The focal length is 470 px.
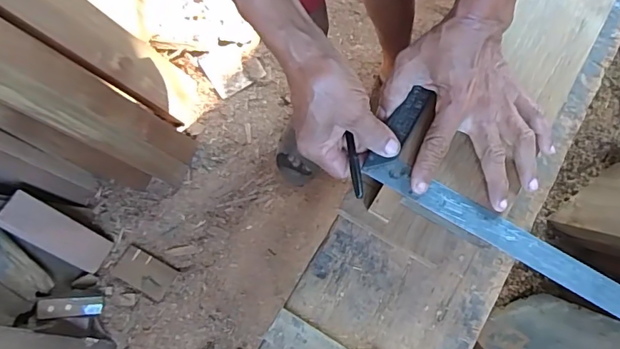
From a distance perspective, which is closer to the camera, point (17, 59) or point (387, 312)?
point (387, 312)

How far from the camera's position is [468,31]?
1.327ft

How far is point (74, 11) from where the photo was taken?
974 millimetres

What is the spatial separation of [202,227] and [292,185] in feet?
0.746

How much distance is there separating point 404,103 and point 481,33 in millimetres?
91

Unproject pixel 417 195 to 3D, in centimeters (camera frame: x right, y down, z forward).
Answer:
(10.1, 1.9, 42.8)

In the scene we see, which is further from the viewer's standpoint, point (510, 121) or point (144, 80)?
point (144, 80)

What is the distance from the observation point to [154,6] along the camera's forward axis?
1.237 meters

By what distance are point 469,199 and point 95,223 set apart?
3.036ft

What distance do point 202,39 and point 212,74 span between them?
97 mm

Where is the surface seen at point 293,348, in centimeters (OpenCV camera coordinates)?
(-1.5, 17.2, 46.2)

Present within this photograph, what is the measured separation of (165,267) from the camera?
1061mm

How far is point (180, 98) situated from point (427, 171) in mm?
889

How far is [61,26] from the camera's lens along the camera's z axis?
92.5cm

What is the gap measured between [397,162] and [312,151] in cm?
8.1

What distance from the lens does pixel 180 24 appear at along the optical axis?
1.268 metres

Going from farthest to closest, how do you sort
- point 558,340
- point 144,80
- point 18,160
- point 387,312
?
1. point 144,80
2. point 18,160
3. point 558,340
4. point 387,312

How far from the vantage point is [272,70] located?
120.7 centimetres

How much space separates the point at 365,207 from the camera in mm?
463

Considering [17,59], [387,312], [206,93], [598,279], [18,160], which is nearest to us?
[598,279]

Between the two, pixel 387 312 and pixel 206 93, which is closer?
pixel 387 312

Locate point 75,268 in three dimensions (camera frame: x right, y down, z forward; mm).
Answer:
(-506, 205, 1054)

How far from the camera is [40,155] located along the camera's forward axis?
989mm
